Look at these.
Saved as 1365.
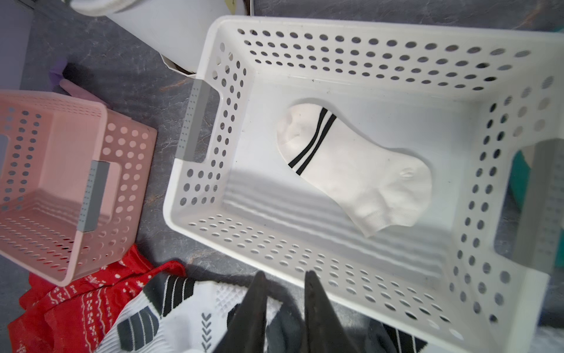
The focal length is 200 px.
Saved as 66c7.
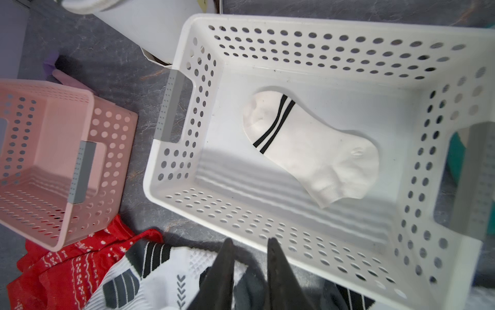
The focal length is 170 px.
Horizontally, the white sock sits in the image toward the right.
